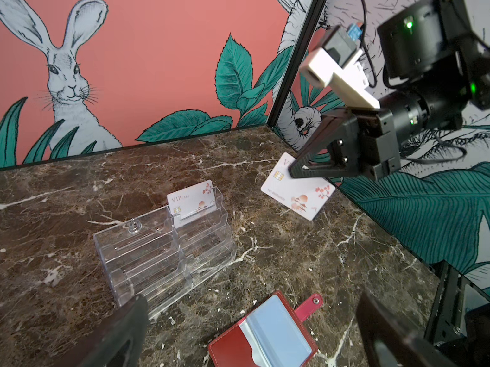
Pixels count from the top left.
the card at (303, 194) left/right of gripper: Right
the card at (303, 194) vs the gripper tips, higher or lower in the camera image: Higher
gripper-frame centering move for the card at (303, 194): Right by 68mm / down by 48mm
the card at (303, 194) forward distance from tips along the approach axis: 179mm
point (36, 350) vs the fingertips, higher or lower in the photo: Lower
